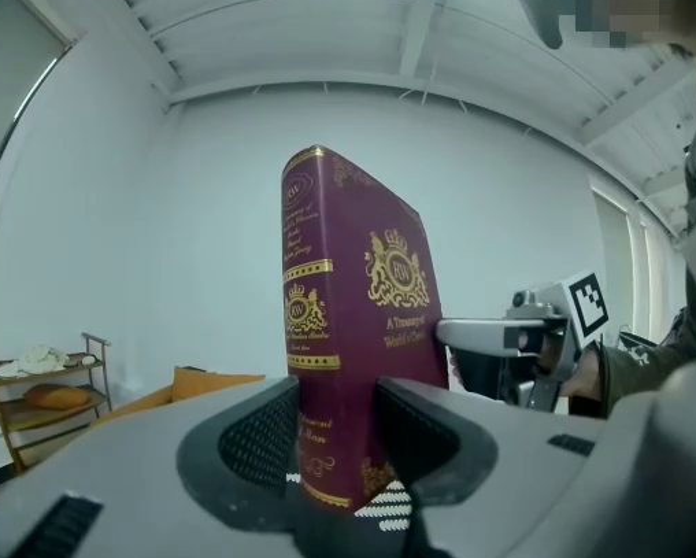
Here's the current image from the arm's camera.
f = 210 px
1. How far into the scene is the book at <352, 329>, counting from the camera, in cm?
9.7 cm.
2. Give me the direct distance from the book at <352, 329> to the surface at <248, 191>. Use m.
1.301 m.
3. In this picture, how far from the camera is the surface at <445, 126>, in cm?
120.3 cm.
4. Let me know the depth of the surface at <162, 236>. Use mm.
1060 mm.
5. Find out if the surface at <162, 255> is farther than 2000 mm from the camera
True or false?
False.
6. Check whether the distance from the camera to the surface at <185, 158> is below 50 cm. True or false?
False.
